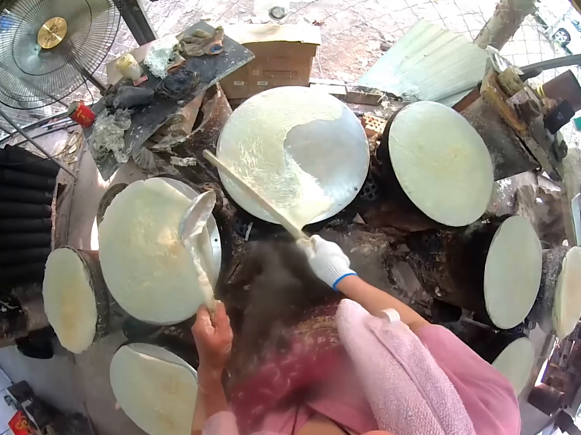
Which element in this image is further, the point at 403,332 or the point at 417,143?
the point at 417,143

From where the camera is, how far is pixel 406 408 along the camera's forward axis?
156 mm

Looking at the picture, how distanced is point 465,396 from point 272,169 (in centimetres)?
58.1

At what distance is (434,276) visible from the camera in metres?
0.91

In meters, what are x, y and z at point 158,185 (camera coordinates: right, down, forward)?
(-0.332, -0.086, 0.570)

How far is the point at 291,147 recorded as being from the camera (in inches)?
24.22

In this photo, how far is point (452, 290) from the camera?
2.635 feet

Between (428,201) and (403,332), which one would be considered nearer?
(403,332)

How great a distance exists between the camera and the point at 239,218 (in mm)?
839

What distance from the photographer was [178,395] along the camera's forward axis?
53.1 centimetres

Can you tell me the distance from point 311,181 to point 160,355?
0.62 meters

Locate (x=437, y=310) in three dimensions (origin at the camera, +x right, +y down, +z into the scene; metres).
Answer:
(0.697, 0.423, 0.981)

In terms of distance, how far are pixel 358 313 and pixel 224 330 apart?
0.21 meters

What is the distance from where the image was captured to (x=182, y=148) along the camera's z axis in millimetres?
760

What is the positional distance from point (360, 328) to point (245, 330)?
3.694 feet

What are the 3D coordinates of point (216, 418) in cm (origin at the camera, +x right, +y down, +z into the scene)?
(-8.6, 22.9, 21.1)

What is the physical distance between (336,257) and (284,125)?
354 mm

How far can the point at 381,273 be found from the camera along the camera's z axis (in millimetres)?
1364

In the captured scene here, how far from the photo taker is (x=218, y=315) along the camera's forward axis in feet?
1.24

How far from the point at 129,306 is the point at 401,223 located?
0.93m
